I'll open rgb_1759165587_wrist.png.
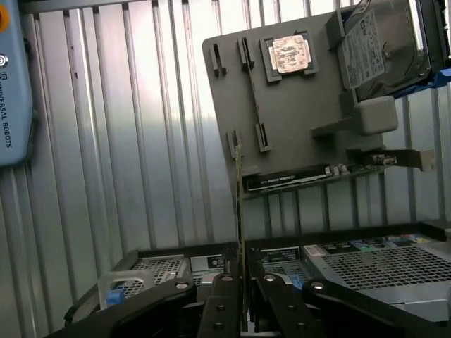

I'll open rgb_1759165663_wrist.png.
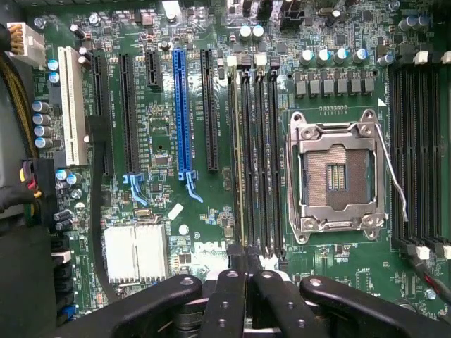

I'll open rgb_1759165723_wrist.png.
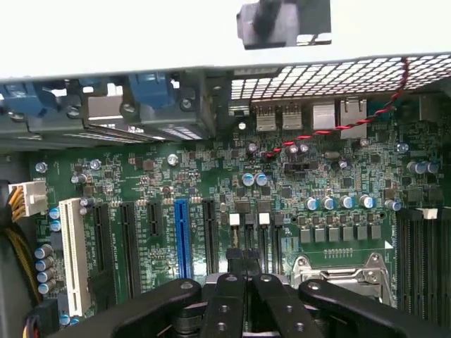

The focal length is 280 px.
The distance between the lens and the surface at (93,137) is 0.141 m.
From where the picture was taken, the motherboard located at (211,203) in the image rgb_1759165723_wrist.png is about 0.200 m away.
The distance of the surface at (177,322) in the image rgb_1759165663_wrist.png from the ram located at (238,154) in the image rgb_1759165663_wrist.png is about 0.139 m.
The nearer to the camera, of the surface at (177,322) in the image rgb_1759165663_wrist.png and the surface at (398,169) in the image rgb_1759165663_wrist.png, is the surface at (177,322) in the image rgb_1759165663_wrist.png.
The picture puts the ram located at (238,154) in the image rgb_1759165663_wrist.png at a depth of 0.213 m.
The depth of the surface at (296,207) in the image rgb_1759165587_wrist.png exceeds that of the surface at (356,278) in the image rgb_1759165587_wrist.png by 0.122 m.
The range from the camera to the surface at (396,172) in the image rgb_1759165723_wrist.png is 0.206 m.
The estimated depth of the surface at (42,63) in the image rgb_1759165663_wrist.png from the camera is 0.208 m.
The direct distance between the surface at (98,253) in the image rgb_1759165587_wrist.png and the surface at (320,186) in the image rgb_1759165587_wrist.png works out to 0.314 m.
